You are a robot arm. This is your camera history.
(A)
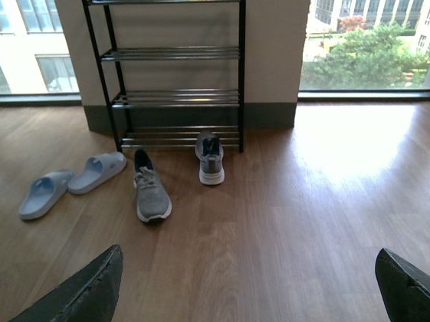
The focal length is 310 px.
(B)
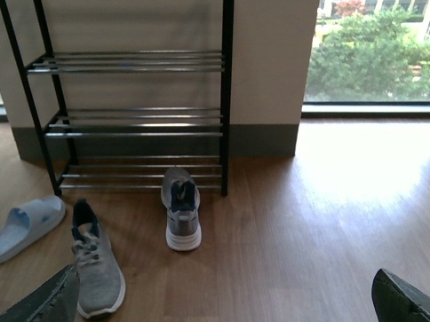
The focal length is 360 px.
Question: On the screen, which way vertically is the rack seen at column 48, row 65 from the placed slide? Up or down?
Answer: Up

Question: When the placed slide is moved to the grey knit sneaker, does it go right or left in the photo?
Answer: Right

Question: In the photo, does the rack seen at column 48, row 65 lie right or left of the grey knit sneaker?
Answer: Left

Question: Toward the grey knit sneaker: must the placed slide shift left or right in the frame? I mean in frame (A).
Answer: Right

